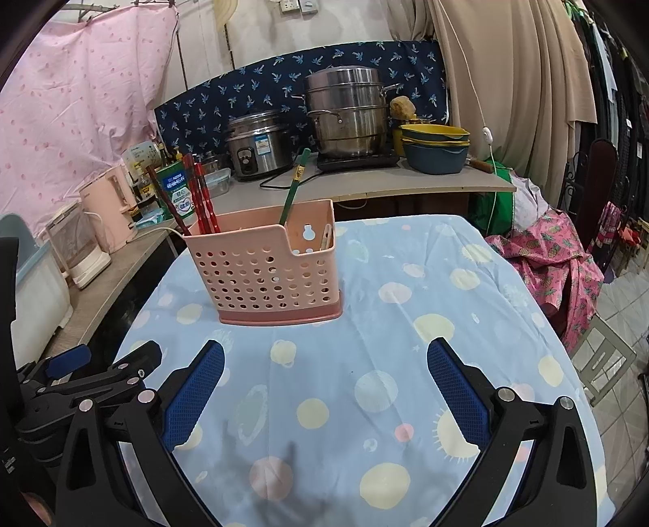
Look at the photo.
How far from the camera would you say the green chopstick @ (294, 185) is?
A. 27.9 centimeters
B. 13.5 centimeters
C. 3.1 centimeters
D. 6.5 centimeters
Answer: A. 27.9 centimeters
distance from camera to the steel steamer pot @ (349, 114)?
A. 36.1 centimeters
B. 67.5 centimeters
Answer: B. 67.5 centimeters
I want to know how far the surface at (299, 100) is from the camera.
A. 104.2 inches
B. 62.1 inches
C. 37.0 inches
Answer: C. 37.0 inches
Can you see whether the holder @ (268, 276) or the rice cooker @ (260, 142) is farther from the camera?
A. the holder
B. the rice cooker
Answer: B. the rice cooker
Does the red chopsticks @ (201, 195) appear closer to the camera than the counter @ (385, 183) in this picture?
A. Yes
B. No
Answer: A. Yes
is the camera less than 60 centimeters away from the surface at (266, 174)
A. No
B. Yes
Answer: A. No
